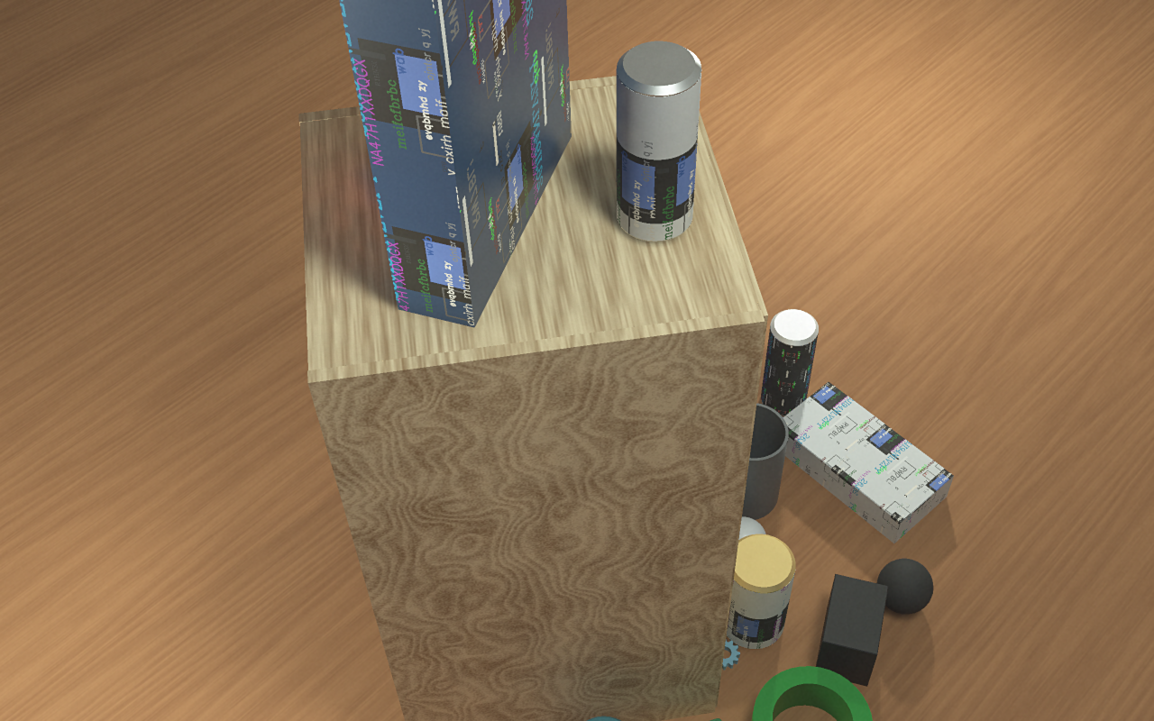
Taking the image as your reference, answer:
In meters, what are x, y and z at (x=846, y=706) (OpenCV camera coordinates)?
(0.257, 0.330, 1.263)

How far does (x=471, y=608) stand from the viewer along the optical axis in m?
1.081

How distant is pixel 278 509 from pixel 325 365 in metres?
0.672

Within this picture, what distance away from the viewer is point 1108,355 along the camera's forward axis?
5.208 feet

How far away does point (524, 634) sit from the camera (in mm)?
1127

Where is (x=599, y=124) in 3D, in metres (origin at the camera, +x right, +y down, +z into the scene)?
(0.017, -0.177, 0.990)

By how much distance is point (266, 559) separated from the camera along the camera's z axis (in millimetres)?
1433

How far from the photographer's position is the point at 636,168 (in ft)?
2.812

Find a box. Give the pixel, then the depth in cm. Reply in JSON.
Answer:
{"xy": [852, 628], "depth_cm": 128.7}

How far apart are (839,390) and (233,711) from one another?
2.431ft

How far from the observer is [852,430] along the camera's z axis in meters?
1.473

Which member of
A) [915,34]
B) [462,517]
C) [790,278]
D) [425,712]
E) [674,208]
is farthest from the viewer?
[915,34]

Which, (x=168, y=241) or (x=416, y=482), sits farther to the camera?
(x=168, y=241)

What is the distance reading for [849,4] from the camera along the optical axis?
2049 millimetres

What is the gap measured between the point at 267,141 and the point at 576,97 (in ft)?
3.200

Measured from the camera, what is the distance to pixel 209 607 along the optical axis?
1.396 meters

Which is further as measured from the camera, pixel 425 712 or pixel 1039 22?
pixel 1039 22

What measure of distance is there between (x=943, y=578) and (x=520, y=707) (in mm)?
479
